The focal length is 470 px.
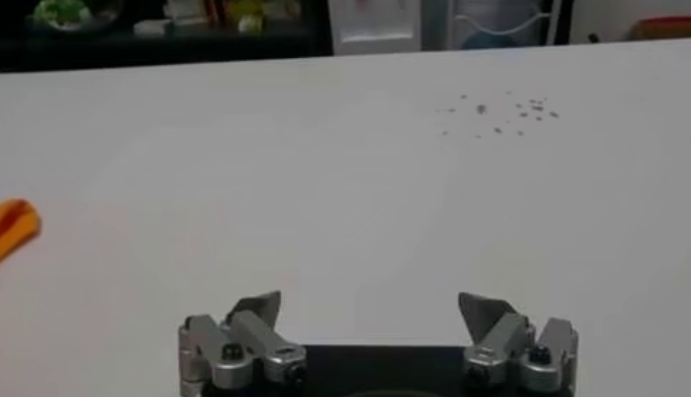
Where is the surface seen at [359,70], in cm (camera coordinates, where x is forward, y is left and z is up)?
(57.1, -1.7, 15.6)

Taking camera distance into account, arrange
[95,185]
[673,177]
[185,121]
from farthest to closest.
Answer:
[185,121], [95,185], [673,177]

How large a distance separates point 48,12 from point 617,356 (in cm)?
208.6

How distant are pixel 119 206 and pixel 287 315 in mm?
201

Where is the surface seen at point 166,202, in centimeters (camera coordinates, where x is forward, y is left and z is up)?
(40.1, 15.3, -0.3)

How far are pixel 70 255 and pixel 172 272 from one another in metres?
0.091

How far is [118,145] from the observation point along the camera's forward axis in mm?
485

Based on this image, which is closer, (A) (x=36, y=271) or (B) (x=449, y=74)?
(A) (x=36, y=271)

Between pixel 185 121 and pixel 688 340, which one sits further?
pixel 185 121

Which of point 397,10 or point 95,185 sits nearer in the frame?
point 95,185

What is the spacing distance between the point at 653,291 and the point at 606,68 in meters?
0.325

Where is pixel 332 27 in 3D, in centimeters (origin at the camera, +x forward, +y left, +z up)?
(153.6, 4.2, 56.1)

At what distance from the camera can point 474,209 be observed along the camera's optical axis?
35.9 centimetres

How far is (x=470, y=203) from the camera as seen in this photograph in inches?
14.32

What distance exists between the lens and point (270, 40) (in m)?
1.651

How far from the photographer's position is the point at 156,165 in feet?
1.473

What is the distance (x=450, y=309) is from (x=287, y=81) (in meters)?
0.374

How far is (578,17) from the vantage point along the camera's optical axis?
5.763ft

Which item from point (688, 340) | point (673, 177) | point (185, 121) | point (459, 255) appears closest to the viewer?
point (688, 340)

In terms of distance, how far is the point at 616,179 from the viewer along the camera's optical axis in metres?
0.370

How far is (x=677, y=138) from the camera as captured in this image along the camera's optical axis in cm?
40.5

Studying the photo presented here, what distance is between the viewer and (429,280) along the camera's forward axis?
30.9cm

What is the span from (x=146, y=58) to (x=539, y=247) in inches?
81.87
